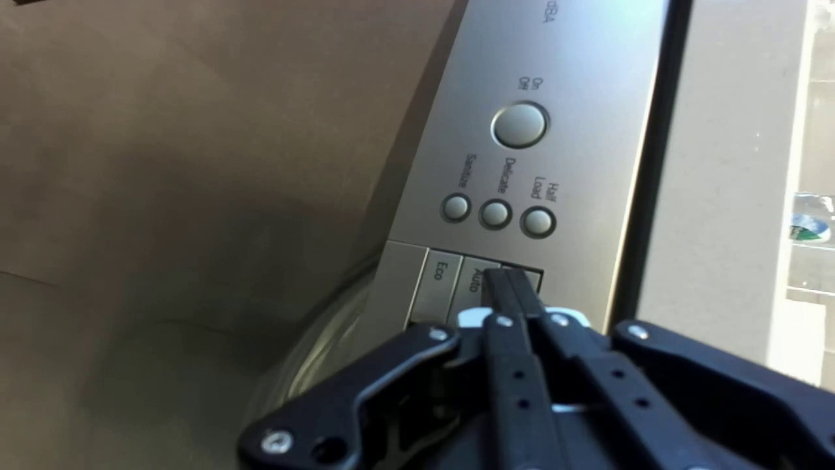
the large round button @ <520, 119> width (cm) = 2.1
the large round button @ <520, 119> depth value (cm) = 20.1
